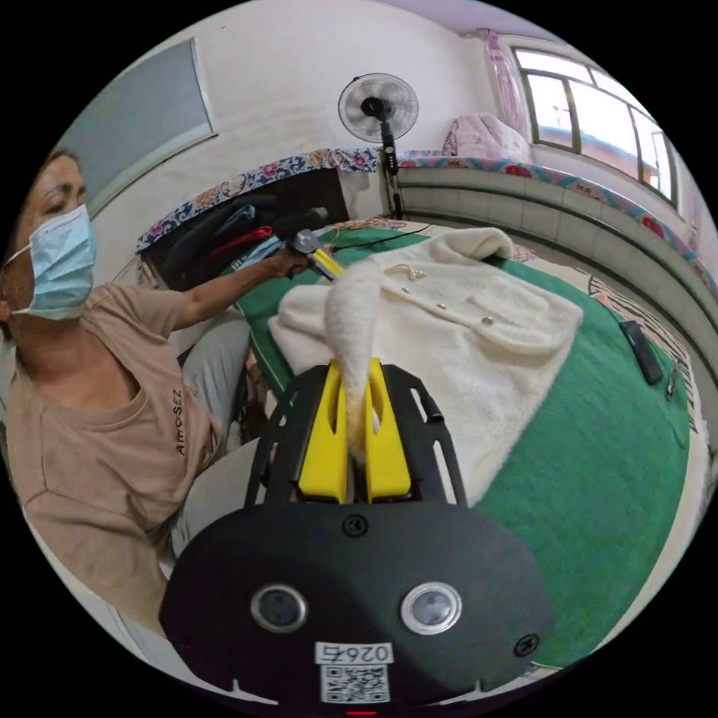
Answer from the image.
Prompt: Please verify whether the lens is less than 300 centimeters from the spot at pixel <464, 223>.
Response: yes

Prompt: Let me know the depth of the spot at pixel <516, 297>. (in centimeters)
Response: roughly 44.6 centimeters

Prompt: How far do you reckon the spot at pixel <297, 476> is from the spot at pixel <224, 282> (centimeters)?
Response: roughly 56.1 centimeters

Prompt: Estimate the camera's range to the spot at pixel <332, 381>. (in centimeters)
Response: roughly 10.1 centimeters

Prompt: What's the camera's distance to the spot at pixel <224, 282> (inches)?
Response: roughly 18.1 inches

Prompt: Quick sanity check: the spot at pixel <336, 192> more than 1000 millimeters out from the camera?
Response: yes

